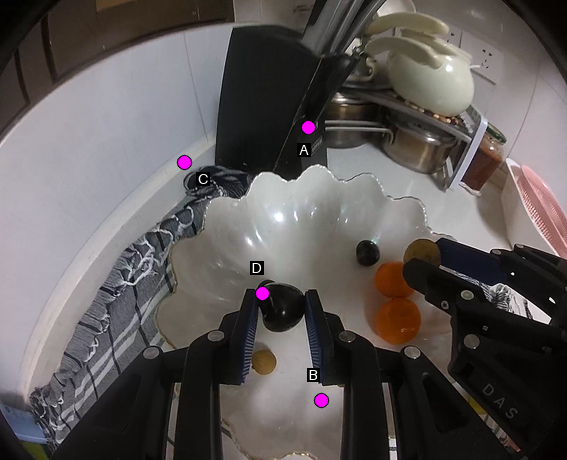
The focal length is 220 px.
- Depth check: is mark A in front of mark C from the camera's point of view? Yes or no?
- yes
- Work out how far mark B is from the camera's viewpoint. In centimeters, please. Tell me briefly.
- 15.4 centimetres from the camera.
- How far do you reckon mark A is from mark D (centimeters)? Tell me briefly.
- Straight line: 20.5 centimetres.
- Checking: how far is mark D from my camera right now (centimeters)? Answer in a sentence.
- Mark D sits about 11.9 centimetres away.
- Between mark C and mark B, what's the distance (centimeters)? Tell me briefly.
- About 35.1 centimetres apart.
